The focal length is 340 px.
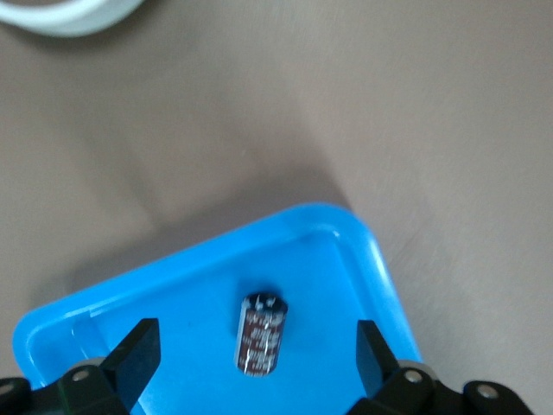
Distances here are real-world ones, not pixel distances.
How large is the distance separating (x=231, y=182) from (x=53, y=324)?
155mm

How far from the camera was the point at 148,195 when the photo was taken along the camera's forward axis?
22.5 cm

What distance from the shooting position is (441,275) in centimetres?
21.4

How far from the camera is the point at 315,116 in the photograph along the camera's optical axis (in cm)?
20.1

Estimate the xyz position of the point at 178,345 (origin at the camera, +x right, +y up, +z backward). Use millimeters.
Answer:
(-75, -100, -248)

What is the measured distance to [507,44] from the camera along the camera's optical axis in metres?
0.18

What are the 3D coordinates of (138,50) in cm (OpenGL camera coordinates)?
(-8.6, 9.8, -20.4)

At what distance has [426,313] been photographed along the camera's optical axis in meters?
0.22

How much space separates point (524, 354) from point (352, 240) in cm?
15.1

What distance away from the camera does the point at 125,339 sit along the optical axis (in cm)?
12.8

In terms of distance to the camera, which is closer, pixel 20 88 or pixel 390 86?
pixel 390 86

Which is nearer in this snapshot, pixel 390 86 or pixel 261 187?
pixel 390 86

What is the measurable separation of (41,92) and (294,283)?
8.18 inches

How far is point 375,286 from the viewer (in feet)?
0.62

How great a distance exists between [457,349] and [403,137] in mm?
148

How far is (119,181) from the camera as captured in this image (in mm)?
225

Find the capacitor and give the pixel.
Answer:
(262, 335)
